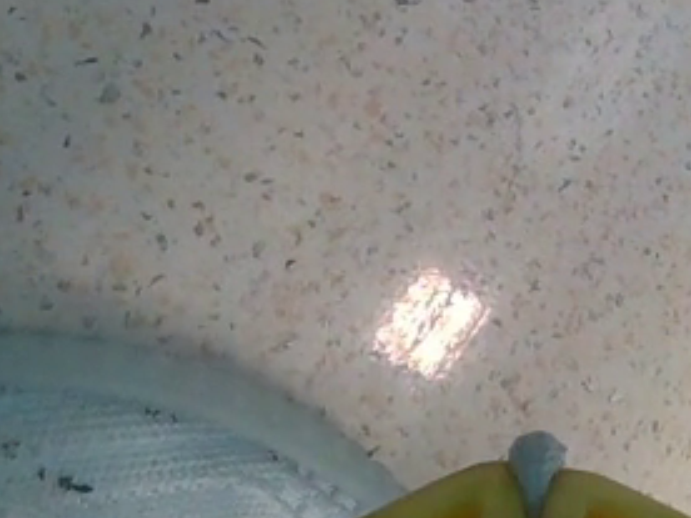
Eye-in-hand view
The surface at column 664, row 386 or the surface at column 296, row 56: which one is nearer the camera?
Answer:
surface at column 296, row 56
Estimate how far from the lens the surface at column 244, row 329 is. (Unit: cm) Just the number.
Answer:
21.1
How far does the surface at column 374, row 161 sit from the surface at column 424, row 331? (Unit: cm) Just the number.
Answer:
4.2
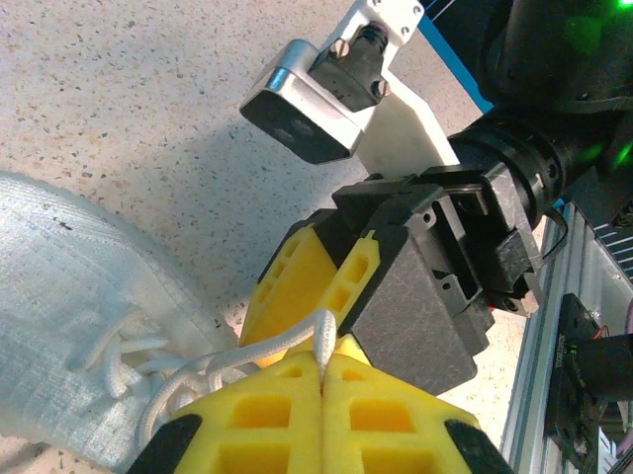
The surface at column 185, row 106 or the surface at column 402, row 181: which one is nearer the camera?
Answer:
surface at column 402, row 181
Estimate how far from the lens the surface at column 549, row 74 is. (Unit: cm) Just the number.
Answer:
14.6
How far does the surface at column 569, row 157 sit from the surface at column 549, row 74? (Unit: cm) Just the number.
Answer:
4.2
